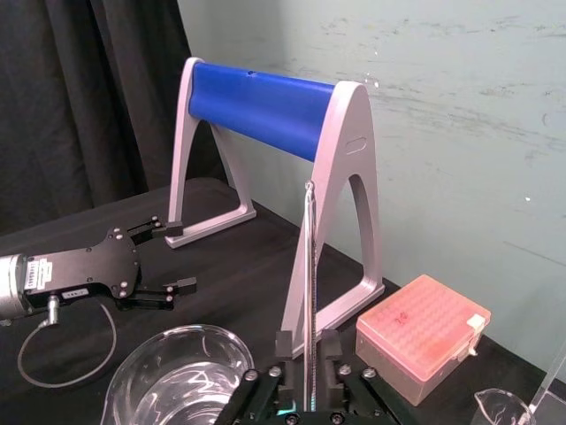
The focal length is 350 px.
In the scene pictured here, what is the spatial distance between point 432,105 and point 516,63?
0.465 ft

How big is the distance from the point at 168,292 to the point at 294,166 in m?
0.719

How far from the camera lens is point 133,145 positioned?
0.963 meters

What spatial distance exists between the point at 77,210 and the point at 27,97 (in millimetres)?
323

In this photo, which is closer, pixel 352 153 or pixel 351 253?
pixel 352 153

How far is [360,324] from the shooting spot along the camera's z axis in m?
0.356

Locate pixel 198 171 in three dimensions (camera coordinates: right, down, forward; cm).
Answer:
(-28.8, -15.3, 114.0)

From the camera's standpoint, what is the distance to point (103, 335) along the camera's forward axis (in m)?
0.410

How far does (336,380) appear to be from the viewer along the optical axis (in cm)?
14.2

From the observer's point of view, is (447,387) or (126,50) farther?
(126,50)

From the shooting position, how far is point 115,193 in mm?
980

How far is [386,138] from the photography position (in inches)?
28.36

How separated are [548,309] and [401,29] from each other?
1.789ft

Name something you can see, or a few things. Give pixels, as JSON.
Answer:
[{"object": "thermometer", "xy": [309, 257]}]

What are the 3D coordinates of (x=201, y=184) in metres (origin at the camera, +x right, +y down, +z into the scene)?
(-0.186, -0.073, 0.762)

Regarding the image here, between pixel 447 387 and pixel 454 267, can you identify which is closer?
pixel 447 387

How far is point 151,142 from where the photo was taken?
899 millimetres

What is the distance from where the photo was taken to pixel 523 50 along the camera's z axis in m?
0.489
